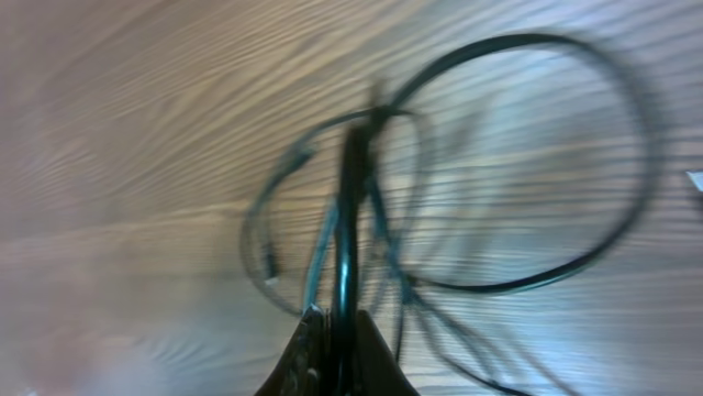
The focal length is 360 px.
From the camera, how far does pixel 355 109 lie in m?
0.280

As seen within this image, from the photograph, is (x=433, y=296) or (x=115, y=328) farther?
(x=115, y=328)

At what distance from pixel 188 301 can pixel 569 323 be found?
1.288 ft

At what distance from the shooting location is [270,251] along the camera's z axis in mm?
349

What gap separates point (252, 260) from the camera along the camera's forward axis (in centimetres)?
36.3

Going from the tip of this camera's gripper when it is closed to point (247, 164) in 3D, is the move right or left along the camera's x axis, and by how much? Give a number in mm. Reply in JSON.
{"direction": "left", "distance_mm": 96}

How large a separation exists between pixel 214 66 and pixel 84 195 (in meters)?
0.311

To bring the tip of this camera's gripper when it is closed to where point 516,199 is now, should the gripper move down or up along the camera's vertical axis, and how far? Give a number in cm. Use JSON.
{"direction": "up", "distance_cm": 3.3}

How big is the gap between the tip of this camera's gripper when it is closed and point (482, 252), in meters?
0.188

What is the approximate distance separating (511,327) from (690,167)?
5.70 inches

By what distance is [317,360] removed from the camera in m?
0.067

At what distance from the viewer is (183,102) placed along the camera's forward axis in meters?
0.366

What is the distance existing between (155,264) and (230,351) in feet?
0.475

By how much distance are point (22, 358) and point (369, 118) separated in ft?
2.947

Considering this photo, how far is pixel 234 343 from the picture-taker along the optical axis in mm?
402

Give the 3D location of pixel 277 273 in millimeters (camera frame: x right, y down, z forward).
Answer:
(-70, 76, 351)

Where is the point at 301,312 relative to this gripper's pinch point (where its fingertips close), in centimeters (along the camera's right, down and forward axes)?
(-4.5, 7.8, 25.1)

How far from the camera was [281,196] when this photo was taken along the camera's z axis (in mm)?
330

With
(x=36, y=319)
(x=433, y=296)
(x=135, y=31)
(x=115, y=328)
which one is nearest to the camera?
(x=433, y=296)

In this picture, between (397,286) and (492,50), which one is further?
(397,286)

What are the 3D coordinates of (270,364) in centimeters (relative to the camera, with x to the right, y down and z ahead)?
(-8.3, 18.1, 38.1)

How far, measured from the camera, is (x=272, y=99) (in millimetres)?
314

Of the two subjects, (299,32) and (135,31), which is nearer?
(299,32)

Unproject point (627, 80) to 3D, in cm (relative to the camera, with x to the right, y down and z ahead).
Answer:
(15.8, -6.5, 20.0)

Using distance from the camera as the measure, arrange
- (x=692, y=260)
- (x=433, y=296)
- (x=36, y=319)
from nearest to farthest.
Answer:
(x=692, y=260), (x=433, y=296), (x=36, y=319)

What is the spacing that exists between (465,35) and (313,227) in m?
0.192

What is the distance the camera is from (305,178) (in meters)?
0.314
